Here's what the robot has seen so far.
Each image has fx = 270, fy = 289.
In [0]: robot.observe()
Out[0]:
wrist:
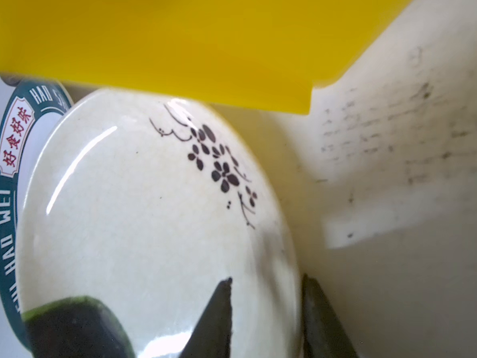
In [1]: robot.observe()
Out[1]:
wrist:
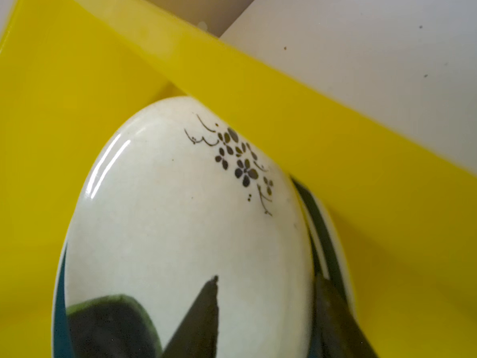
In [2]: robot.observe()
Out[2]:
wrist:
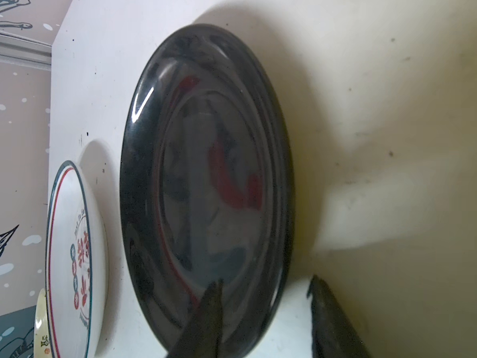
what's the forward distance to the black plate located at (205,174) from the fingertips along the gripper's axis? For the fingertips to be even with the black plate located at (205,174), the arm must advance 5.1 cm.
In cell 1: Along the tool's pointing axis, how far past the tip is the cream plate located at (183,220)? Looking down the gripper's axis, the fingertips are behind the cream plate located at (183,220) by 4.2 cm.
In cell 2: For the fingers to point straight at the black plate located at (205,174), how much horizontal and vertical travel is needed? Aiming the tool tip at the black plate located at (205,174) without moving forward requires 2.9 cm left and 1.3 cm up.
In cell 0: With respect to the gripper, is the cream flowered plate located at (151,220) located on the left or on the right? Relative to my fingers, the cream flowered plate located at (151,220) is on my left.
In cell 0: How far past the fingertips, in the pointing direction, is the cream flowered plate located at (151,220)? The forward distance from the fingertips along the gripper's axis to the cream flowered plate located at (151,220) is 4.2 cm.
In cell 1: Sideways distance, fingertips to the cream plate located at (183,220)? Measured sideways from the fingers, the position of the cream plate located at (183,220) is 4.0 cm left.
